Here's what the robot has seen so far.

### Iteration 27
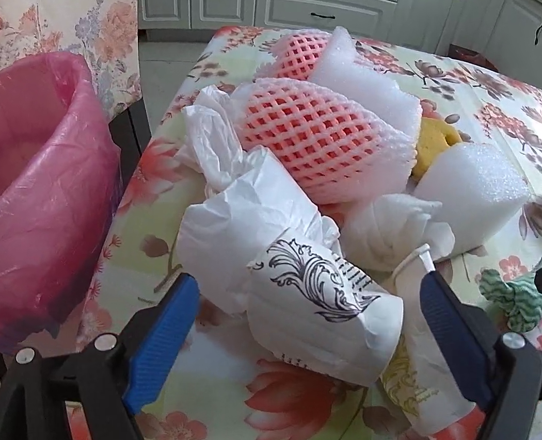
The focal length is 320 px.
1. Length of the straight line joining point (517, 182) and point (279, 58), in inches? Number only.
8.6
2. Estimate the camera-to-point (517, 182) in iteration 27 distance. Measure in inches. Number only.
6.4
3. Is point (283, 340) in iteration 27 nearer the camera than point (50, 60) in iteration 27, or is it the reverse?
point (283, 340) in iteration 27

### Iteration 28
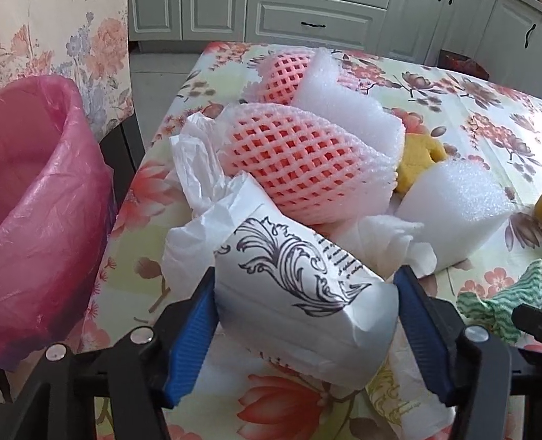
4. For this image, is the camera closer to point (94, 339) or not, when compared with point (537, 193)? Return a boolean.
true
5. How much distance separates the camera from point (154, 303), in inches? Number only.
7.7
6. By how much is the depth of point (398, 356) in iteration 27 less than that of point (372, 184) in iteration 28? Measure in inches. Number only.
1.6
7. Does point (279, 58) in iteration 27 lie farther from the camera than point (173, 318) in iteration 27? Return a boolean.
true
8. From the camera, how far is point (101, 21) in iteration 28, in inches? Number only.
17.2
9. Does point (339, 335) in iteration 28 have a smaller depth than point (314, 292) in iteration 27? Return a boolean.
true
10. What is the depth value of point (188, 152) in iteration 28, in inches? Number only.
7.0
